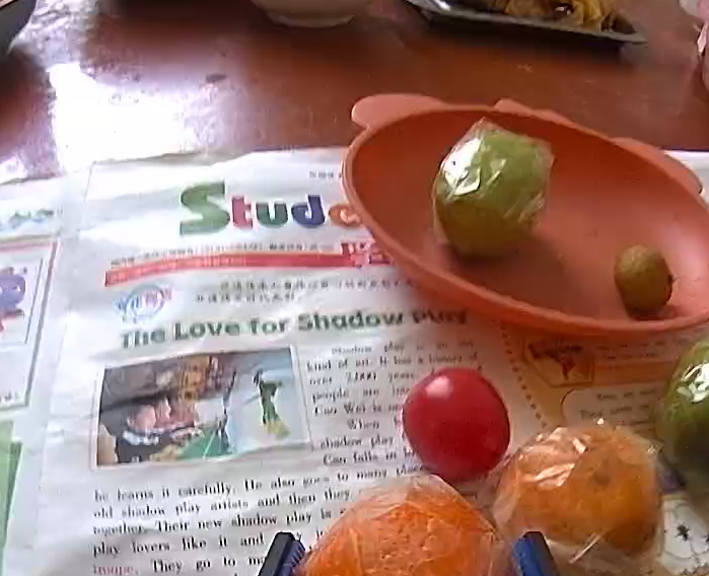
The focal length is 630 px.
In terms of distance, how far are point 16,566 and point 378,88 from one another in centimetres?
29.1

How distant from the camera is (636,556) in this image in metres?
0.124

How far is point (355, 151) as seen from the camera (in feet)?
0.755

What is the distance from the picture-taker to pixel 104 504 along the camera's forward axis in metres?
0.148

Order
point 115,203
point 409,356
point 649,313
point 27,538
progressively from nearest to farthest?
1. point 27,538
2. point 409,356
3. point 649,313
4. point 115,203

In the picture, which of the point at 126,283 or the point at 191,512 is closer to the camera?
the point at 191,512

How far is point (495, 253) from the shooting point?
0.219m

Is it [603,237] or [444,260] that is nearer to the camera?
[444,260]

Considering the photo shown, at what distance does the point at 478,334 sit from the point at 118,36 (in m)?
0.338

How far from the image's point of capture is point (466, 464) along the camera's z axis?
153 millimetres

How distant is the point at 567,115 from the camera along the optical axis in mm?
344

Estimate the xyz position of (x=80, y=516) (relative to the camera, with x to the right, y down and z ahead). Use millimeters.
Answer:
(-73, 57, 145)

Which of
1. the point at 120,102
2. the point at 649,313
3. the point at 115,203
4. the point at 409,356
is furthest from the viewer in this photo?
the point at 120,102

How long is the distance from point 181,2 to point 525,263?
0.364m

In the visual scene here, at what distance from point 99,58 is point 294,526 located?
0.334m

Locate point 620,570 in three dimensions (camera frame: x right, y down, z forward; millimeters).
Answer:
(61, 63, 123)

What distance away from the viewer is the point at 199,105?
311mm

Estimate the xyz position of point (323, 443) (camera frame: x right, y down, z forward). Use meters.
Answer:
(-0.009, 0.042, 0.168)

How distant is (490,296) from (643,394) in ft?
0.218

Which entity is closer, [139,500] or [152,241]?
[139,500]

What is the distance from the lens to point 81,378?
178 millimetres

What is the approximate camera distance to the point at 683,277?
227mm
